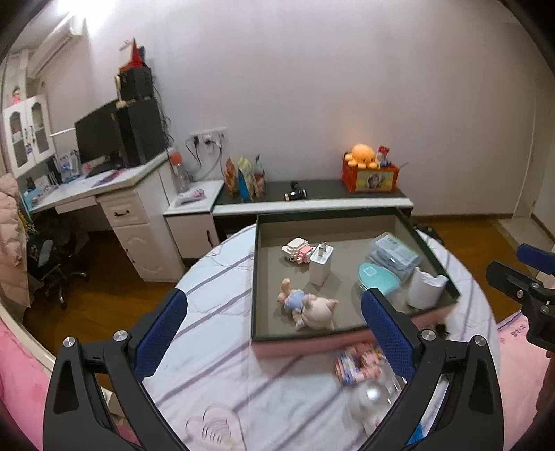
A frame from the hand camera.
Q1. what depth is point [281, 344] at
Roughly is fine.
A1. It's 0.20 m away.

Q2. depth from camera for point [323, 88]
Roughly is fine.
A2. About 1.05 m.

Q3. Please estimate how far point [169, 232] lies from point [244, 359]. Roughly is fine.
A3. My estimate is 1.13 m.

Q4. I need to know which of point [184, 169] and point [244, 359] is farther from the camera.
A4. Farther: point [184, 169]

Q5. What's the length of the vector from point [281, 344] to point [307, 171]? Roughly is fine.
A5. Close to 1.28 m.

